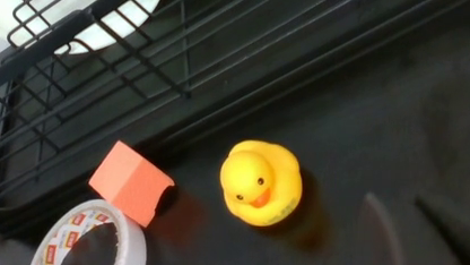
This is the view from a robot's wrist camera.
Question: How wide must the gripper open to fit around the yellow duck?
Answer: The yellow duck is roughly 4.5 cm across.

